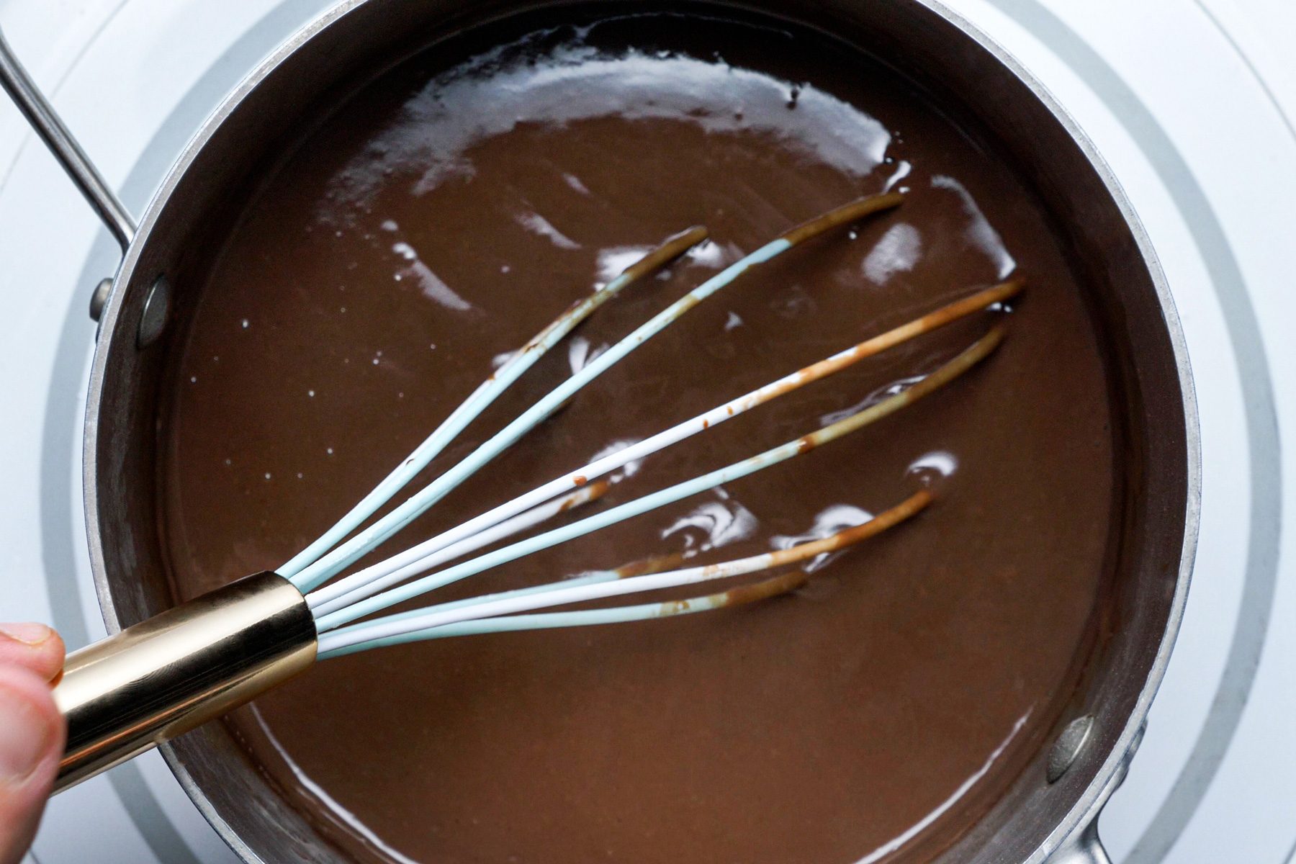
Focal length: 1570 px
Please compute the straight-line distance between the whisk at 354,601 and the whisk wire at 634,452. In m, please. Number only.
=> 0.057
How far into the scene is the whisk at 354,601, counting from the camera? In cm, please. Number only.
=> 28.0
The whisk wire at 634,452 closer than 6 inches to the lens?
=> no
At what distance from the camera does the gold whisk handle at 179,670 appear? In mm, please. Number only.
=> 244
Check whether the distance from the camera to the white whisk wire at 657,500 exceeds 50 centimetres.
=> no
